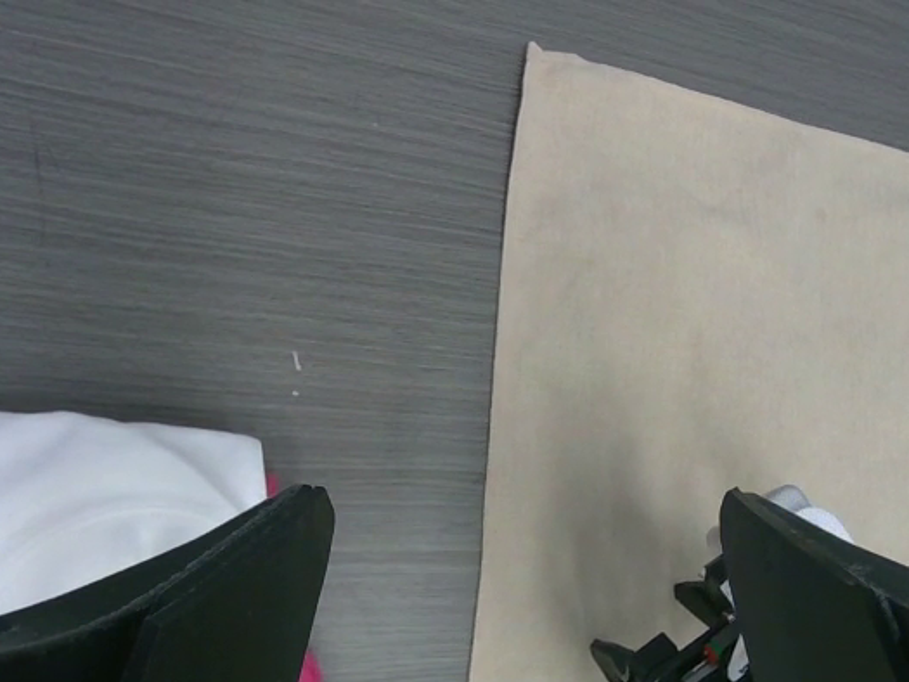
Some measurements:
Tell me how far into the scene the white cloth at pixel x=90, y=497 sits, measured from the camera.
Around 28.4 centimeters.
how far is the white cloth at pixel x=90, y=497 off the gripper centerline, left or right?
Left by 18.6 centimeters.
